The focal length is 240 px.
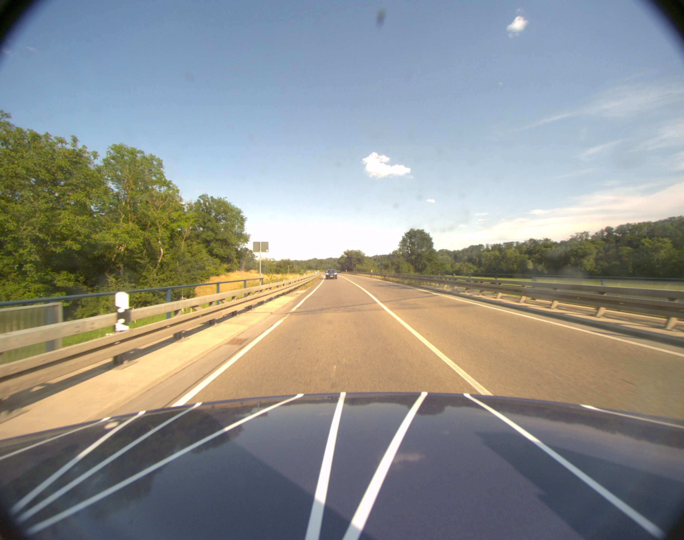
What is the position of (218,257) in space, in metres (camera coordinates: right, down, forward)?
(-30.94, -3.72, 59.53)

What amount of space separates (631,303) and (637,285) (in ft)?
5.18

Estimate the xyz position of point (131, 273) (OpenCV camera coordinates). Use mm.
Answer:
(-23350, 82, 26473)

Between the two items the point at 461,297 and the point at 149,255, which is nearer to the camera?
the point at 461,297

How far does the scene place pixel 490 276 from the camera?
1249 cm

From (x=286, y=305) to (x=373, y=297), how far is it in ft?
15.9

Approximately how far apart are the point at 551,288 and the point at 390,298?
6600mm

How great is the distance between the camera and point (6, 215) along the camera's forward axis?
55.6 ft

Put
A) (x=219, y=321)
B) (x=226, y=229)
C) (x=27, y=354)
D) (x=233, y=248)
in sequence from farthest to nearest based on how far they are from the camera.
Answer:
1. (x=233, y=248)
2. (x=226, y=229)
3. (x=219, y=321)
4. (x=27, y=354)

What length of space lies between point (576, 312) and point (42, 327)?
481 inches

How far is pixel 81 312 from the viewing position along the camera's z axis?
83.6 ft

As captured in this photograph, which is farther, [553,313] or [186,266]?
[186,266]

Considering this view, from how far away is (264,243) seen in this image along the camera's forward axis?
13.3 m

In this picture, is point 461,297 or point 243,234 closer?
point 461,297

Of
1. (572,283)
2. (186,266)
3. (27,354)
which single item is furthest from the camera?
(186,266)

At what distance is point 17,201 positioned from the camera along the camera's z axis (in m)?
20.4

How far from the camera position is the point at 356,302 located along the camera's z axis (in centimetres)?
1135

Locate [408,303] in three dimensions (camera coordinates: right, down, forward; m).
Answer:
(2.92, 1.38, 10.79)

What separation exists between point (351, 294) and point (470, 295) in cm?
653

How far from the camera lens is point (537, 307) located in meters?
8.46

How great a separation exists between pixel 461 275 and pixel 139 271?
1343 inches

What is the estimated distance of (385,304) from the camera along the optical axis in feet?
35.0

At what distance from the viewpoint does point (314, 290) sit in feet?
62.5
